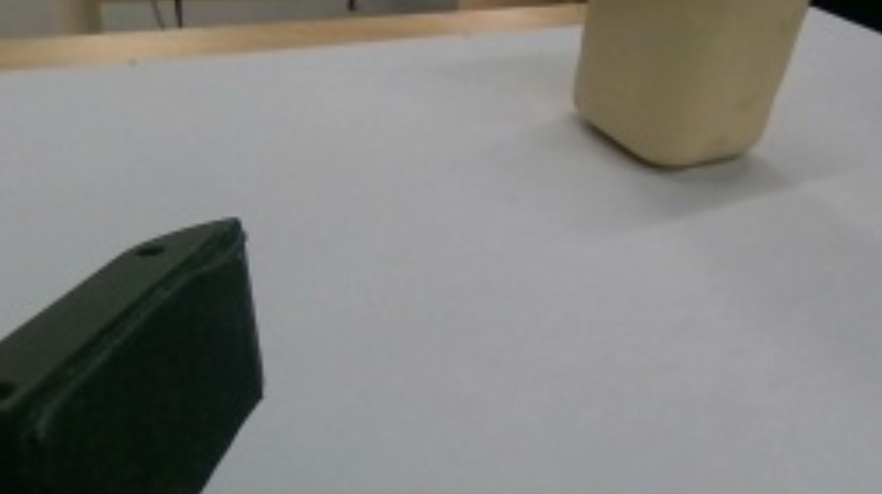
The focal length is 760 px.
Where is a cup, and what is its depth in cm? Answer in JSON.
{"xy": [698, 29], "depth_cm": 32.9}
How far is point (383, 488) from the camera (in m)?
0.195
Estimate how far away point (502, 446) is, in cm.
21.3
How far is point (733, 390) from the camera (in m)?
0.249
